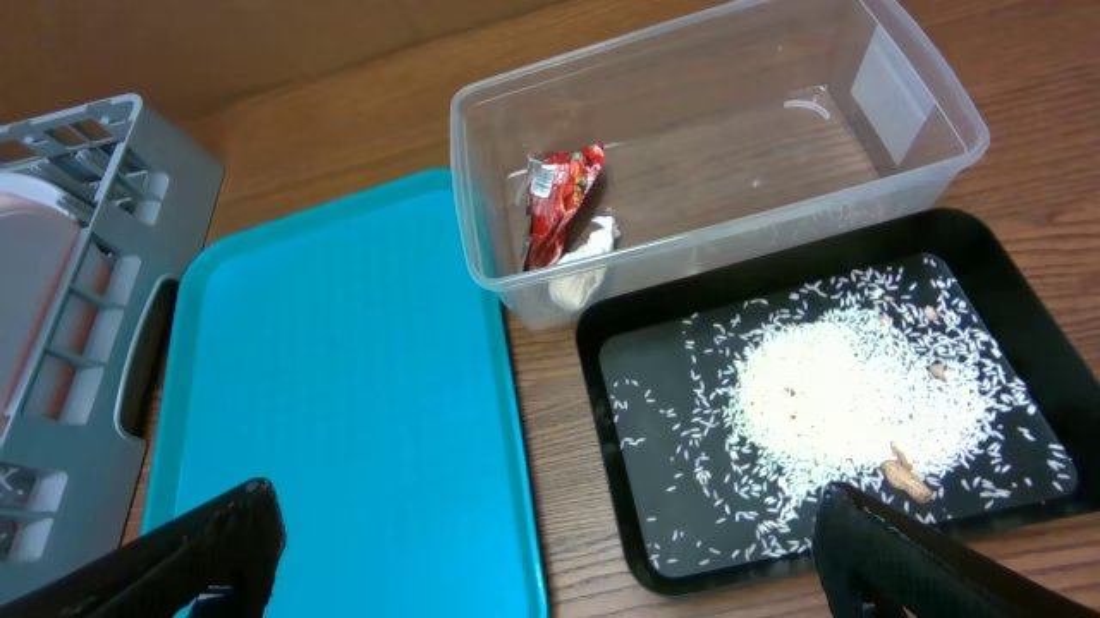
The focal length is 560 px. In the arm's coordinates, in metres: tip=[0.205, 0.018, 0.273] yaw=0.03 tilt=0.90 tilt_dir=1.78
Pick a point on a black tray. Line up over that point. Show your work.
Black tray: pixel (949, 234)
Spot straight below the gripper: (644, 558)
Offset right in the picture ≈ 0.214 m
Offset up in the picture ≈ 0.195 m
Picture right, in the arm's axes = (cos(yaw), sin(yaw)) = (cos(0.03), sin(0.03)) = (1.000, 0.030)
Picture up, in the arm's axes = (-sin(yaw), cos(yaw)) = (-0.030, 1.000)
Move = offset right * picture right + offset up * picture up = 0.214 * (1.000, 0.030) + 0.195 * (-0.030, 1.000) = (0.208, 0.201) m
Target = tip + move = (0.205, 0.018) + (0.208, 0.201) = (0.413, 0.219) m
Distance to move = sqrt(0.208^2 + 0.201^2) = 0.289 m
Lined up before the move (within 0.02 m)? 0.289 >= 0.02, so no
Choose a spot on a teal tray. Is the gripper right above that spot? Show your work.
Teal tray: pixel (341, 393)
Spot straight below the gripper: (644, 558)
Offset right in the picture ≈ -0.232 m
Offset up in the picture ≈ 0.122 m
Picture right, in the arm's axes = (cos(yaw), sin(yaw)) = (cos(0.03), sin(0.03)) = (1.000, 0.030)
Picture up, in the arm's axes = (-sin(yaw), cos(yaw)) = (-0.030, 1.000)
Move = offset right * picture right + offset up * picture up = -0.232 * (1.000, 0.030) + 0.122 * (-0.030, 1.000) = (-0.236, 0.115) m
Target = tip + move = (0.205, 0.018) + (-0.236, 0.115) = (-0.031, 0.133) m
Distance to move = sqrt((-0.236)^2 + 0.115^2) = 0.263 m
Lined up (within 0.02 m)? 0.263 >= 0.02, so no
